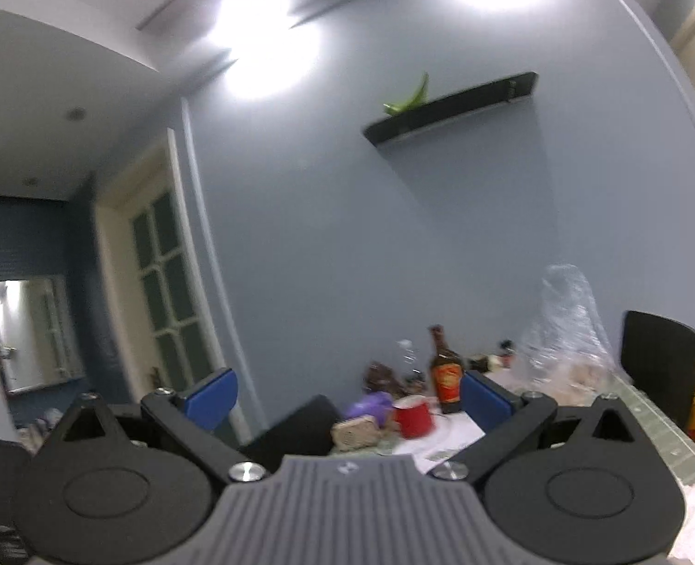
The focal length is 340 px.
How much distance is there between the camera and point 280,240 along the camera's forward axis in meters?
1.203

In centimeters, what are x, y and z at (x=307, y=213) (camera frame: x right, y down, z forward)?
(-13.7, -23.7, 116.1)

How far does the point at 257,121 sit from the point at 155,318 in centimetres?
115.2

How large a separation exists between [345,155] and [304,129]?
0.646 feet

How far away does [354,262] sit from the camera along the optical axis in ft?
3.642

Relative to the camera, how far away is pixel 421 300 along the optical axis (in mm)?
1038

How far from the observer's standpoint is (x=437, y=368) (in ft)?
2.841

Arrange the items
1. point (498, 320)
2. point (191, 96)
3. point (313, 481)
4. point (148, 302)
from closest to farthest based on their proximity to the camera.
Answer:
point (313, 481) → point (498, 320) → point (191, 96) → point (148, 302)

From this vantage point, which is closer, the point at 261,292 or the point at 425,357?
the point at 425,357

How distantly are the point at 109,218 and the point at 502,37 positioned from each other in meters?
2.140

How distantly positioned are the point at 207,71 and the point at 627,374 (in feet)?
6.548

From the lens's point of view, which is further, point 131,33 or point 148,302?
point 148,302

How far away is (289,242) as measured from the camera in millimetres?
1189

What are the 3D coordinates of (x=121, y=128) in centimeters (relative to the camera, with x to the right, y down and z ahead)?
(-124.6, -85.8, 147.2)

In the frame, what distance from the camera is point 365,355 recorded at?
1105 mm

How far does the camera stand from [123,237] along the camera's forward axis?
1.706 m

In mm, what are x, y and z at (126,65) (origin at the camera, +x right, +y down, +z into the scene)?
(-978, -962, 1065)

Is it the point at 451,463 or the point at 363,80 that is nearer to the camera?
the point at 451,463

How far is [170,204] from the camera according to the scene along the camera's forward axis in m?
1.544

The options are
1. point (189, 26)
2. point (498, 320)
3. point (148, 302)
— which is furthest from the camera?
point (148, 302)

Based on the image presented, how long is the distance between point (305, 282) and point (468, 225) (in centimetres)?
56.4

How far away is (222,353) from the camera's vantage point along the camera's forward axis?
131.5 centimetres

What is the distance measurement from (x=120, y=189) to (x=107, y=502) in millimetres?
2050
